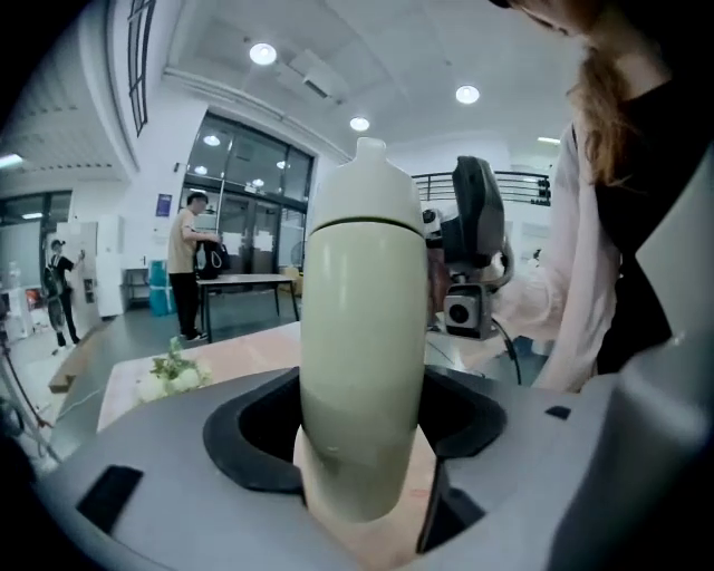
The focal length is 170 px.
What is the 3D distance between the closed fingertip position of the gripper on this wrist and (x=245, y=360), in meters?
0.457

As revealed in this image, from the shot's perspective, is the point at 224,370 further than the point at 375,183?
Yes

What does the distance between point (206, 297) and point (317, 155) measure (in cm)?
538.9

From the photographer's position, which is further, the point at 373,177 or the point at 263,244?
the point at 263,244

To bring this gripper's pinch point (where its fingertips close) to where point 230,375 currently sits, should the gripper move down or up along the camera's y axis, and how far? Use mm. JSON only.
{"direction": "down", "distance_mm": 170}

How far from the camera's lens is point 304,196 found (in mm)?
5045

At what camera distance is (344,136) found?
14.113 ft

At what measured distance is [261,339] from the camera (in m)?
0.517

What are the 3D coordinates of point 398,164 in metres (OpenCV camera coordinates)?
(1.229, -3.657, 4.418)

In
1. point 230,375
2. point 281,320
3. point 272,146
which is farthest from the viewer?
point 272,146

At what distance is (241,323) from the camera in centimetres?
225.9

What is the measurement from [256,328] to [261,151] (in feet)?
15.524

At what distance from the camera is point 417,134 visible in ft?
12.254

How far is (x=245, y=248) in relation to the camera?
12.712 ft

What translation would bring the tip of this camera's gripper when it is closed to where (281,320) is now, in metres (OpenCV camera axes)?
(-1.286, 0.552, 2.526)

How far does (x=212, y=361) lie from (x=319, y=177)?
5874mm

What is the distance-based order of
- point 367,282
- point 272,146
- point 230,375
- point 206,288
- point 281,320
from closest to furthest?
point 367,282, point 230,375, point 206,288, point 281,320, point 272,146

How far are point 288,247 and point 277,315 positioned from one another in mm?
2778

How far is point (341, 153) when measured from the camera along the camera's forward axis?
15.790 feet

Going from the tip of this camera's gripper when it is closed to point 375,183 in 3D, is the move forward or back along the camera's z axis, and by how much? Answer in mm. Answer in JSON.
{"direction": "back", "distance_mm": 27}

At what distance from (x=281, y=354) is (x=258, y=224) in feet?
15.531

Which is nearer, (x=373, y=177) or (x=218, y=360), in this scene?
(x=373, y=177)

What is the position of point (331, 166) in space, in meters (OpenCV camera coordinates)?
(-0.902, -4.026, 5.029)

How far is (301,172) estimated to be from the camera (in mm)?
4765

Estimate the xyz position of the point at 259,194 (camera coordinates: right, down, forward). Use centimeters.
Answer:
(-265.0, -241.4, 382.3)

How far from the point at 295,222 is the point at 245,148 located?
2.564 meters

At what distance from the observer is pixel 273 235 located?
14.668ft
